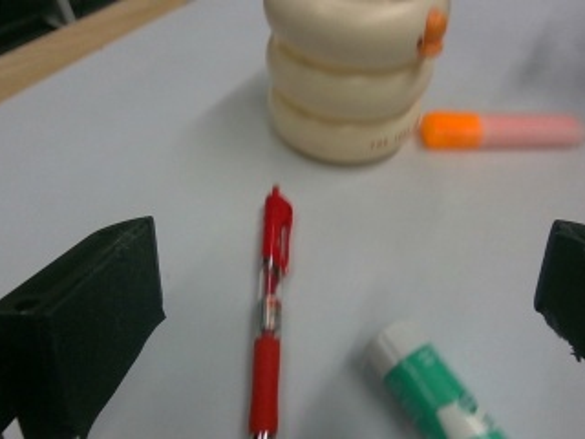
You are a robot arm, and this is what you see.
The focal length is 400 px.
The span of the orange highlighter along its longest direction is 12cm.
From the camera's viewpoint, the farther of the green-and-white glue stick and the red pen is the red pen.
The orange highlighter is at a depth of 27cm.
The camera's distance to the cream ringed holder comes out to 21cm.
